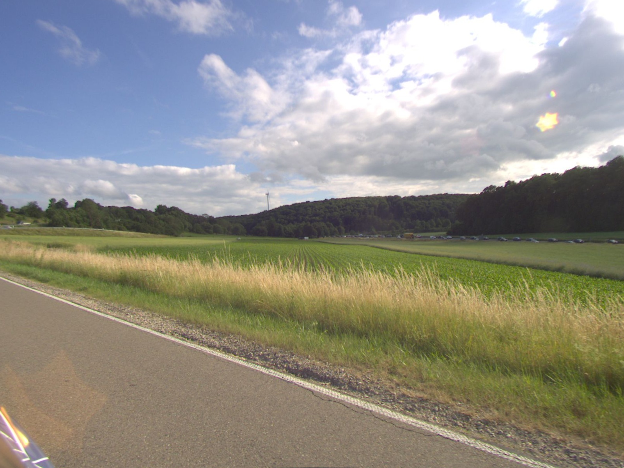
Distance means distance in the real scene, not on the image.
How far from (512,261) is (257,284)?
164ft

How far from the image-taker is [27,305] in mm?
9218

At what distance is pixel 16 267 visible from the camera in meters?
20.1

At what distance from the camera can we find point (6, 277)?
1680 cm

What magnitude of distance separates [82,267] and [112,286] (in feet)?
15.9

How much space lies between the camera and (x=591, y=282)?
28814 millimetres

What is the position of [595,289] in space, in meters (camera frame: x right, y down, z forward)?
(18.16, 3.47, 24.68)

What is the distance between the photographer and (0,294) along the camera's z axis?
1129 centimetres

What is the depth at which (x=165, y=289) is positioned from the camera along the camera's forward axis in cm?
1098

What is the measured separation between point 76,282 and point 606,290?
2840 centimetres

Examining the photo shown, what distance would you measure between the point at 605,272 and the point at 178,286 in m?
37.7

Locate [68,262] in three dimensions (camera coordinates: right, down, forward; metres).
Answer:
(-10.70, 1.21, 17.27)

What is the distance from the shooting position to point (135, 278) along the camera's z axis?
12.5 meters

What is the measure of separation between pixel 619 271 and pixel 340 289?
116 ft

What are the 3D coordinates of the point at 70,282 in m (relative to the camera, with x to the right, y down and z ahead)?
(-8.09, 1.58, 13.16)

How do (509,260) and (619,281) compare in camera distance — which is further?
(509,260)

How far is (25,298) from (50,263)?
414 inches

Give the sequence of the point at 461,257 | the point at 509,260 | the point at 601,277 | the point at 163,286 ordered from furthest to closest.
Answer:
the point at 461,257
the point at 509,260
the point at 601,277
the point at 163,286

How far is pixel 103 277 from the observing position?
14322 millimetres

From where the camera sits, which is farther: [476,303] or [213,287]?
[476,303]

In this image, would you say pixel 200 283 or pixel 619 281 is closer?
pixel 200 283

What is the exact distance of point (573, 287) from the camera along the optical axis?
26.5m

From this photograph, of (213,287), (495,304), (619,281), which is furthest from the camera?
(619,281)
